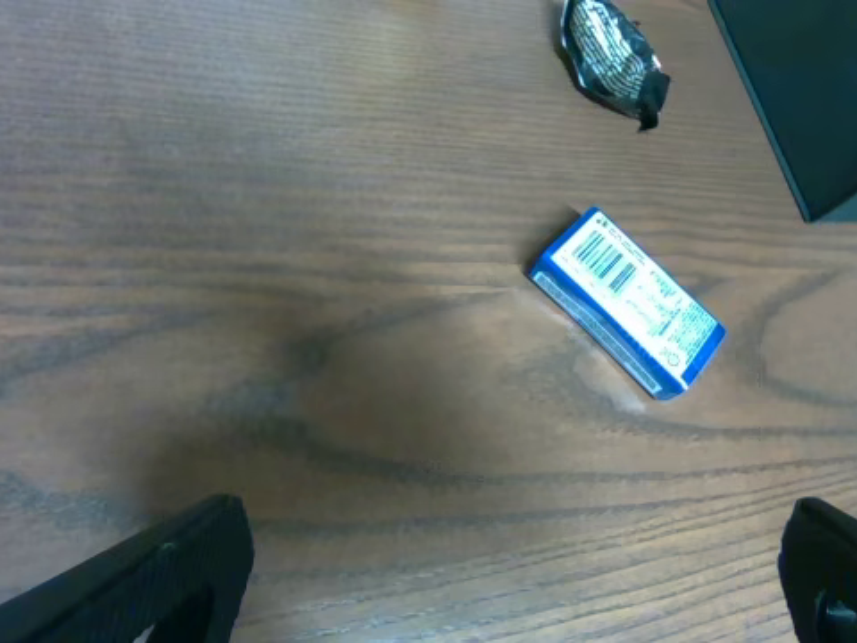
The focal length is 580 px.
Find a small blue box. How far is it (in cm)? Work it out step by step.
Position in the image: (620, 295)
Endpoints: (559, 238), (698, 371)
Size in the image = √((698 − 559)² + (371 − 238)²) = 192 px
Physical size ≈ 7.5 cm
Depth = focal length × physical size ÷ size in the image = 580 × 7.5 ÷ 192 = 22.7 cm
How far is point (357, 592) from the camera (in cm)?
17.9
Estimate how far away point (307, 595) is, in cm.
17.4
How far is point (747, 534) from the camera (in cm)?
23.1
